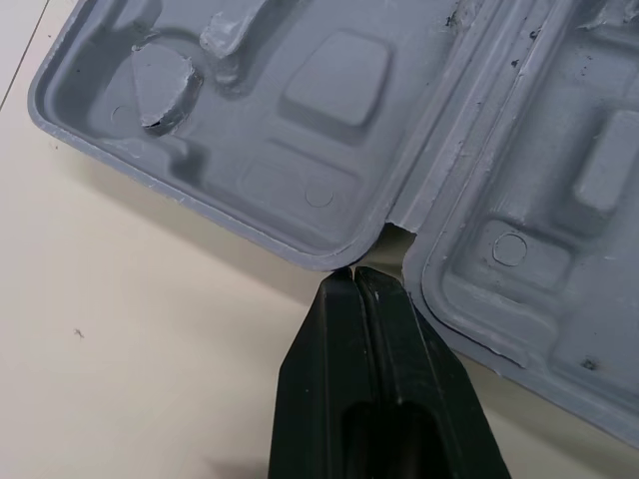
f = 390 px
Input: Estimate the camera's range to the point at (x=584, y=259). Tell me briefly.
Output: 0.091 m or so.
Input: The point at (x=562, y=400) is how far from the camera? Tell me briefly.
Output: Roughly 0.075 m.
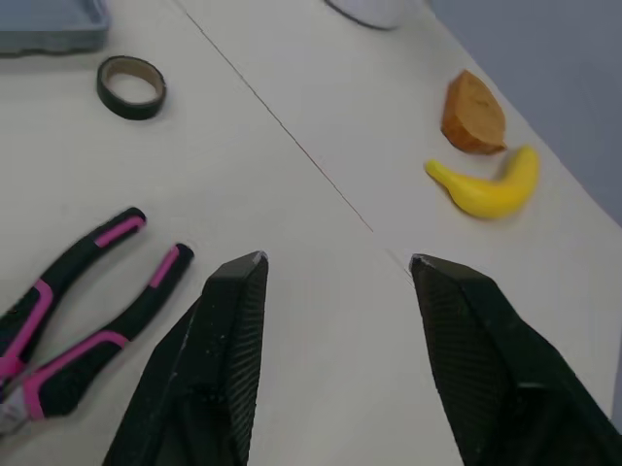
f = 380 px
Input: Estimate the camera's range to the point at (x=30, y=320). Tell me briefly.
Output: 0.155 m or so.
Input: The point at (x=431, y=210) is how far from the camera? Tell me briefly.
Output: Roughly 0.347 m.
